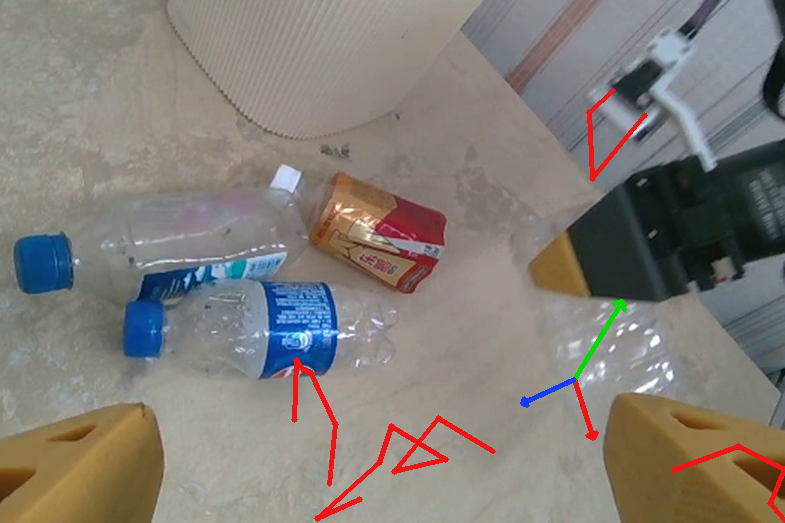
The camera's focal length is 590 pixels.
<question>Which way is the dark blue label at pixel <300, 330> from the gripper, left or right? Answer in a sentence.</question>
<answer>With the gripper as reference, the dark blue label at pixel <300, 330> sits to the left.</answer>
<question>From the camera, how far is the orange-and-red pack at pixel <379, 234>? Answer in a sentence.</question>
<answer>The orange-and-red pack at pixel <379, 234> lies at roughly 40.5 cm from the camera.</answer>
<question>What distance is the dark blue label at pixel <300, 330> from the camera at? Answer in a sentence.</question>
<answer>From the lens, the dark blue label at pixel <300, 330> is about 32.8 cm away.</answer>
